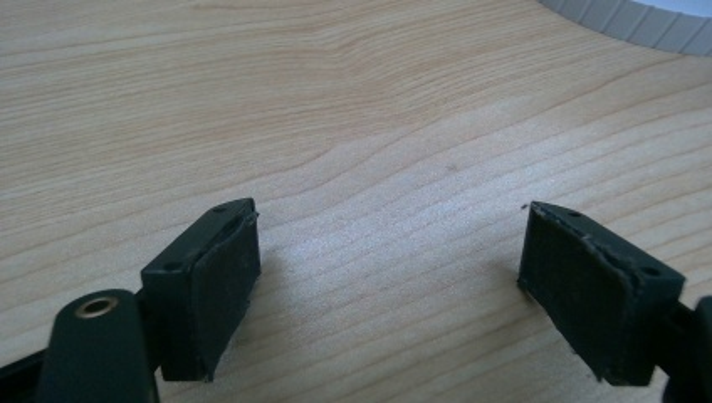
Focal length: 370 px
quick check: the spot at pixel x=608, y=17 or the spot at pixel x=669, y=198 closer to cam?
Answer:
spot at pixel x=669, y=198
How far away from the viewer does the spot at pixel x=447, y=41 sit (inches)? Number only.
Answer:
6.2
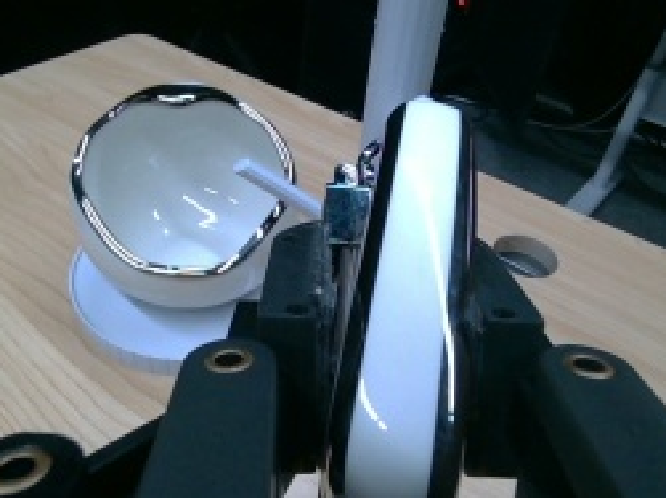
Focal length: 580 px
quick check: the spot at pixel x=155, y=139 or the spot at pixel x=550, y=54 closer to cam?
Answer:
spot at pixel x=155, y=139
How far away from the viewer does the spot at pixel x=545, y=144 sit (inches)? Number only.
Answer:
74.1
